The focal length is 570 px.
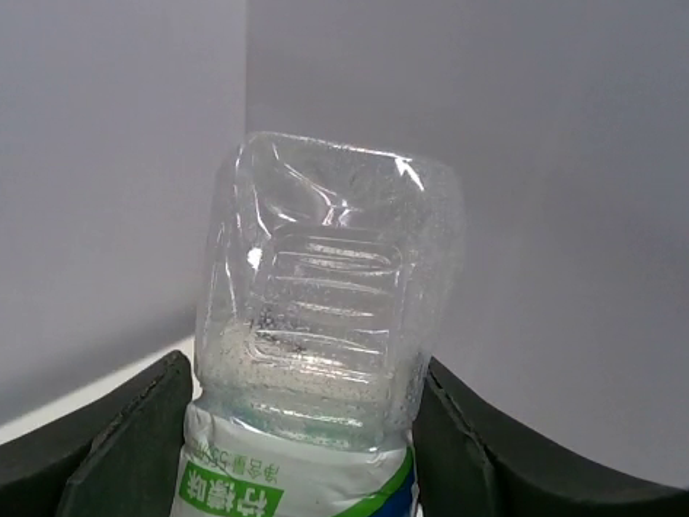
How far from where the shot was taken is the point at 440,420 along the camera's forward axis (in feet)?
0.34

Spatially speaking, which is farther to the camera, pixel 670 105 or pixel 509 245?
pixel 509 245

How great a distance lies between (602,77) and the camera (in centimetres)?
42.7

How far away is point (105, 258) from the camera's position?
66.8cm

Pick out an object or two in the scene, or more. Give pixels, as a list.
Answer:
- clear bottle (316, 265)

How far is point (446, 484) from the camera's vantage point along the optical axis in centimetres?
9.4

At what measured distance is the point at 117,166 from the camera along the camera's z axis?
62.6cm

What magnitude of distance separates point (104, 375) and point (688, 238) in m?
0.68

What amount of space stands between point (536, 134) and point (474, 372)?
0.813 feet

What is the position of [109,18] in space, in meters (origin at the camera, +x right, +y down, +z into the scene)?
(-0.225, -0.230, 0.554)

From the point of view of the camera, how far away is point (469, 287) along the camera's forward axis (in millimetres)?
562

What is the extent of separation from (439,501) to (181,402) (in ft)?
0.20

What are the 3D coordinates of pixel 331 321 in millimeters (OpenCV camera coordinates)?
(-3, 16, 141)

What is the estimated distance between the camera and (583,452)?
521mm

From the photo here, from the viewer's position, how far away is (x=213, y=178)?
731 mm

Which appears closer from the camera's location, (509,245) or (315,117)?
(509,245)

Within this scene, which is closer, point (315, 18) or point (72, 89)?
point (72, 89)

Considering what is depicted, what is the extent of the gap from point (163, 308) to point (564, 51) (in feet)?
1.87
